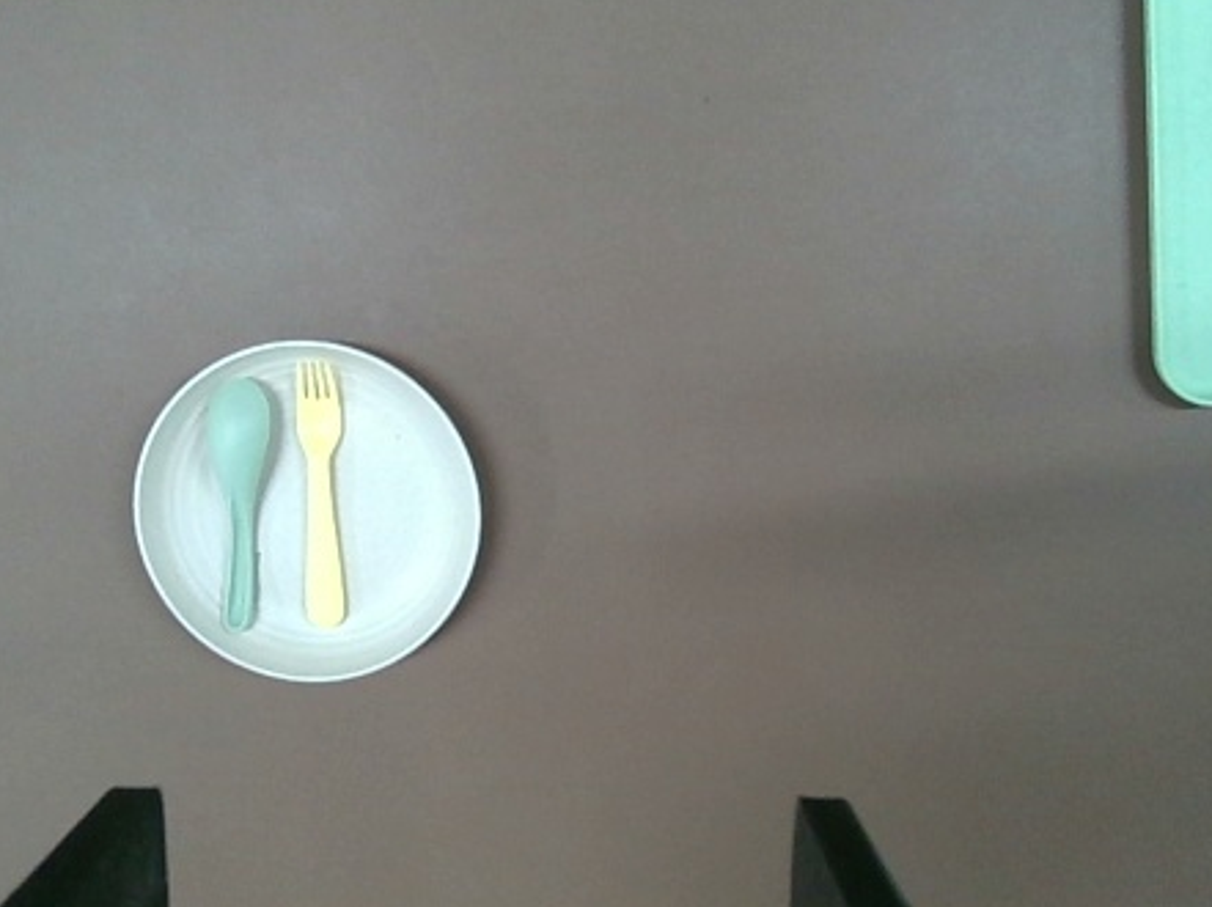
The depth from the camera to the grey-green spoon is 24in.
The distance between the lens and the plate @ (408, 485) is 25in.
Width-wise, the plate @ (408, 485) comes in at 8in.
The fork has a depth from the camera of 24in.
